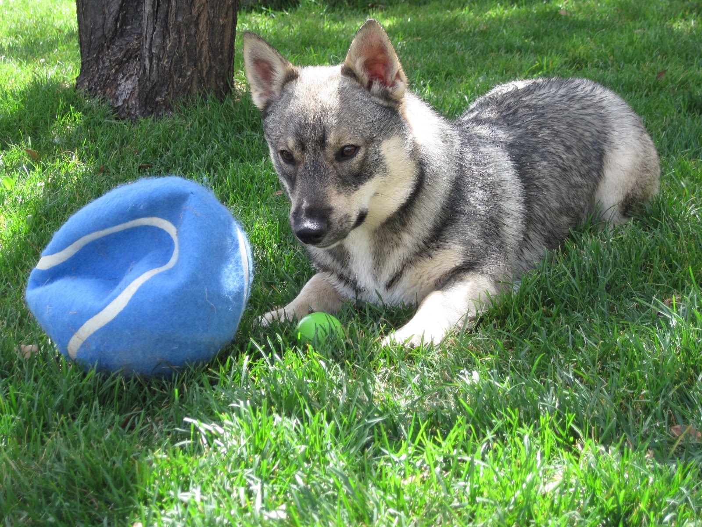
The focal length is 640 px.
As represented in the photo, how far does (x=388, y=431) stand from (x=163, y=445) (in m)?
0.73

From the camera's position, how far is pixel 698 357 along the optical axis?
230 cm

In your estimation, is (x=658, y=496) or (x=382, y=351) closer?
(x=658, y=496)

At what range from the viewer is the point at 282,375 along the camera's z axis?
7.80 ft

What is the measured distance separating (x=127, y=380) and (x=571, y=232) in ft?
8.24

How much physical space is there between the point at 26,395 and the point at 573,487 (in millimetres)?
1805

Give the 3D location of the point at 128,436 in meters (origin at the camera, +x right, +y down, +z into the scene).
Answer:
(-0.74, 0.57, 2.12)

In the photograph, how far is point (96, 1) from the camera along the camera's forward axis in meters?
5.08

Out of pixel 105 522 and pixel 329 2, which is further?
pixel 329 2

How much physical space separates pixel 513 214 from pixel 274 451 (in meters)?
2.00

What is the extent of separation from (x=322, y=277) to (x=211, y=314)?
1.00 metres

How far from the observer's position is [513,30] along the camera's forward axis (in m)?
7.18

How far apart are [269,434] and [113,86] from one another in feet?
13.3

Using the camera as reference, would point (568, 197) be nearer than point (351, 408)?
No

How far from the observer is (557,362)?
247 centimetres

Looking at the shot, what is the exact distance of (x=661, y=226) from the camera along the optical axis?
137 inches

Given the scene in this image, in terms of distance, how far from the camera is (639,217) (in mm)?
3750

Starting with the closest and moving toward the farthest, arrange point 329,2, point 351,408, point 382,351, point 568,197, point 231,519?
point 231,519
point 351,408
point 382,351
point 568,197
point 329,2

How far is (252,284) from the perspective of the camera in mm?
3277

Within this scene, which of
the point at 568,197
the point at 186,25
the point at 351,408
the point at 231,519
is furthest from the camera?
the point at 186,25

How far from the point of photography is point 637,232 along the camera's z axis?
3393 millimetres

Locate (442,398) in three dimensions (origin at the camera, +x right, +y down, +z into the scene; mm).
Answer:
(327, 482, 2287)

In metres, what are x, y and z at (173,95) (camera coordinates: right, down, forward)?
(-1.40, -1.33, 5.07)
